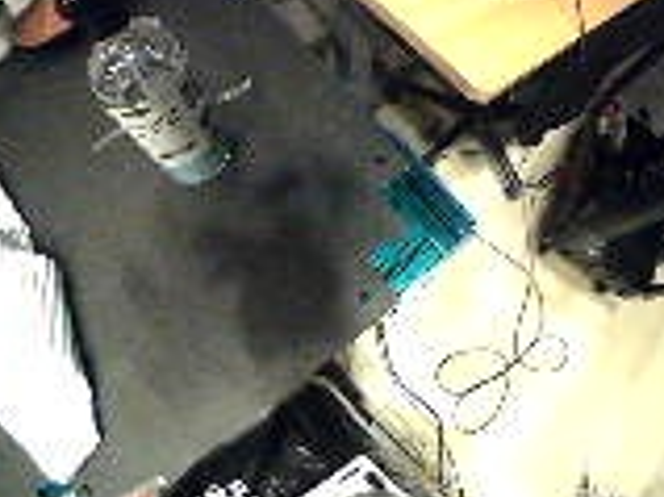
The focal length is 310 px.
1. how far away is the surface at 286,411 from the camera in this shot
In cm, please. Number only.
72.4
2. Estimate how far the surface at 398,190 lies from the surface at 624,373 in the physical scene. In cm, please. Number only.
145.9
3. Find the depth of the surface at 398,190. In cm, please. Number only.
30.0
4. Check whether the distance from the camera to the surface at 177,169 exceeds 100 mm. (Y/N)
Y
